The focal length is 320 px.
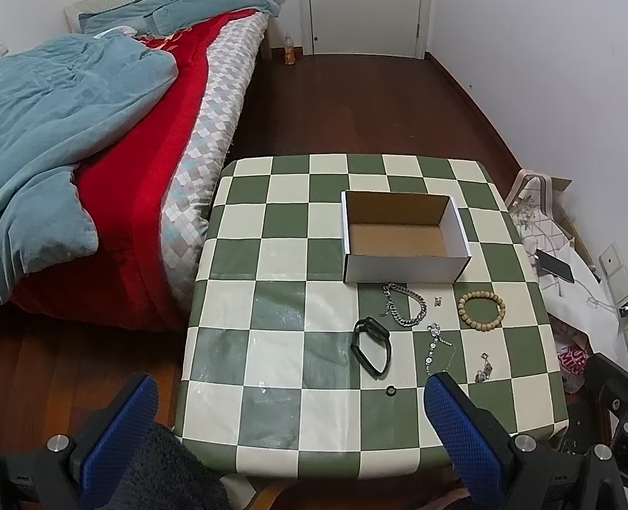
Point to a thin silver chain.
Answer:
[435, 348]

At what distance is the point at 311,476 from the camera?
0.32m

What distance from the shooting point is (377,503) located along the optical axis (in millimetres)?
606

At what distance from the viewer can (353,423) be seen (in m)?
0.36

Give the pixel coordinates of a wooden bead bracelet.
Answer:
[480, 311]

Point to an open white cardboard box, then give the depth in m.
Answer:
(402, 244), 0.512 m

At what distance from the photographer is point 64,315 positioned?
66.1cm

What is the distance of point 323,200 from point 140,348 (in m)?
0.72

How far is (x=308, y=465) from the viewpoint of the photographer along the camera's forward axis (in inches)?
12.77

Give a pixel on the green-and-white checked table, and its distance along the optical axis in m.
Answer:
(281, 396), 0.377 m

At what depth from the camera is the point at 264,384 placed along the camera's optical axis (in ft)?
1.26

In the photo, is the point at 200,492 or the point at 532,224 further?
the point at 532,224

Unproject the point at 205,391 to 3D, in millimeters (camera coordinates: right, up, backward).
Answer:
(-140, -178, -377)

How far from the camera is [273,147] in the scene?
4.572 feet

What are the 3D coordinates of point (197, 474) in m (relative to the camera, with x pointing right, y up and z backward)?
(-0.135, -0.259, -0.299)

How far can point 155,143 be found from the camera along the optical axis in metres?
0.63

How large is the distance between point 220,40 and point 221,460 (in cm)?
144.5

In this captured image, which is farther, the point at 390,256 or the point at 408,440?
the point at 390,256

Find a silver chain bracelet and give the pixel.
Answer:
(405, 304)

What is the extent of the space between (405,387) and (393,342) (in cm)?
6.5

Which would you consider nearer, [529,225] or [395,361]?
[395,361]

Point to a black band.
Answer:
(372, 346)

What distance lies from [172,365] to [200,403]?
54.0 centimetres
